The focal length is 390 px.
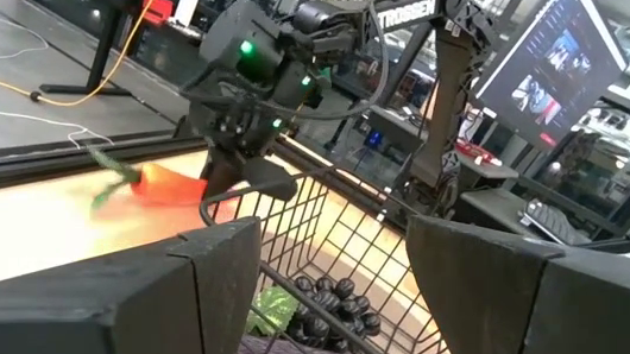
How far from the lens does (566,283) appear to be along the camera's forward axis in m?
0.060

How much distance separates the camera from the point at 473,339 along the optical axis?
8.0 centimetres

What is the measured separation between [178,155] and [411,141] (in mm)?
715

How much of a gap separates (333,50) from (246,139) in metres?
0.136

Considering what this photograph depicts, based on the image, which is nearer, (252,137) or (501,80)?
(252,137)

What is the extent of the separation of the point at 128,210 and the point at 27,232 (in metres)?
0.108

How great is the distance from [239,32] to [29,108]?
7.291 feet

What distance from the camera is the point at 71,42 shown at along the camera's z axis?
3.235m

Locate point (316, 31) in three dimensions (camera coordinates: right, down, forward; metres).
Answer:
(0.001, -0.161, 0.423)

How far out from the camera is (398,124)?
1148 millimetres

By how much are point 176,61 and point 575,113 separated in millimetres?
3142

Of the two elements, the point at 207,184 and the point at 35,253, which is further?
the point at 207,184

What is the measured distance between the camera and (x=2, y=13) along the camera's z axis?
309.7 centimetres

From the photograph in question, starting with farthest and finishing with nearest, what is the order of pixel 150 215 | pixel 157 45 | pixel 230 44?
pixel 157 45 → pixel 150 215 → pixel 230 44

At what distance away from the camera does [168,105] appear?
10.062 ft

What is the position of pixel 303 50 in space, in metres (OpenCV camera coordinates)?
(-0.013, -0.136, 0.412)

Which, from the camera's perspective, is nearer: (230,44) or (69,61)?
(230,44)

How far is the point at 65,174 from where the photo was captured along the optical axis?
1.401 feet

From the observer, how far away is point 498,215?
1109 millimetres

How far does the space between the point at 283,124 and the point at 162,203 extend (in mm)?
183

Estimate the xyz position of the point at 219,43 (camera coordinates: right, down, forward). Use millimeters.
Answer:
(-98, -136, 385)

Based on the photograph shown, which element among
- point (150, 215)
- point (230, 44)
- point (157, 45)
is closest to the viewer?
point (230, 44)

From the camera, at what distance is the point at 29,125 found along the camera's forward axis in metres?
1.874
